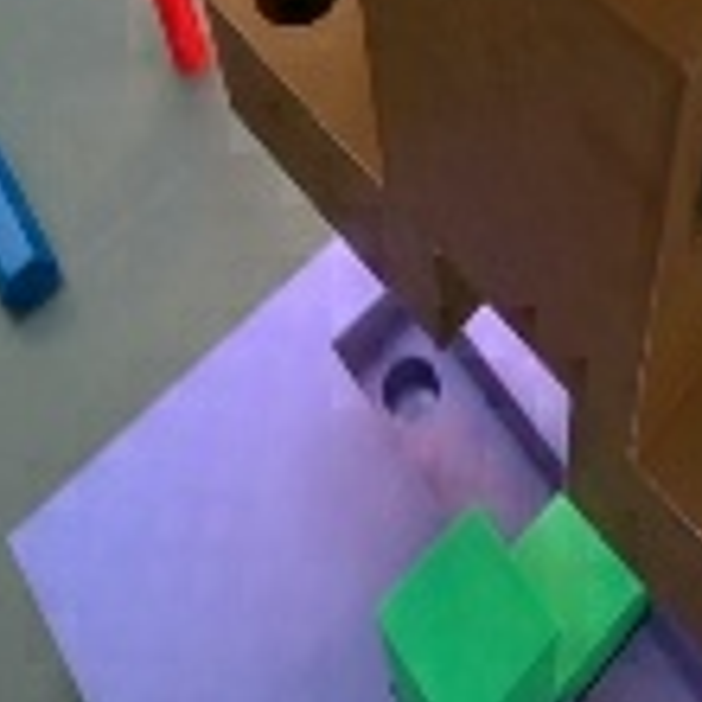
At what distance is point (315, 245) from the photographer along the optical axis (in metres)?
0.400

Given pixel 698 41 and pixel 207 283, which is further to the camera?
pixel 207 283

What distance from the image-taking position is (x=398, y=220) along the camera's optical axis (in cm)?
20.2

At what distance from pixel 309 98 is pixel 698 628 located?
0.112 metres

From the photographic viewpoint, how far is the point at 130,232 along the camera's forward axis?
0.413 m

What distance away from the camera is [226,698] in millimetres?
285

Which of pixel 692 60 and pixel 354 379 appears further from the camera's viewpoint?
pixel 354 379

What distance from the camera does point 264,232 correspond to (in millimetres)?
405

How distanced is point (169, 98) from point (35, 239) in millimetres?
74

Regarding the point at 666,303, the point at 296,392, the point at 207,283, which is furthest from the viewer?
the point at 207,283

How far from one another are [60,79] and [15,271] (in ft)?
0.288

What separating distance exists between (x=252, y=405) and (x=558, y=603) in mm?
104

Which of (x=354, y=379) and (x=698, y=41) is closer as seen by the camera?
(x=698, y=41)

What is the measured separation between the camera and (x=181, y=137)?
428 mm

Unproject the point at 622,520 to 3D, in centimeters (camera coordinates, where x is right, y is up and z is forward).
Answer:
(5.1, -2.4, 18.5)

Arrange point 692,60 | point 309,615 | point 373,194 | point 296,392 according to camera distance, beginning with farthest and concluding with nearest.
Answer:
point 296,392 > point 309,615 > point 373,194 > point 692,60

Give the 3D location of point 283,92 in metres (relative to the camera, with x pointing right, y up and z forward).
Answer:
(-0.014, 0.042, 0.220)

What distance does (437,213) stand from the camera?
18.4 cm

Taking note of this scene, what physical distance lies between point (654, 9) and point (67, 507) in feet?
0.784

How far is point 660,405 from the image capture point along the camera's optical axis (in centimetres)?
16.6

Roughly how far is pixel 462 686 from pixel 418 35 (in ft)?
0.374

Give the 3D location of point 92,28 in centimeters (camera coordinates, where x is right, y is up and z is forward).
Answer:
(-11.3, 10.8, 45.6)

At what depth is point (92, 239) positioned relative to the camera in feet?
1.362
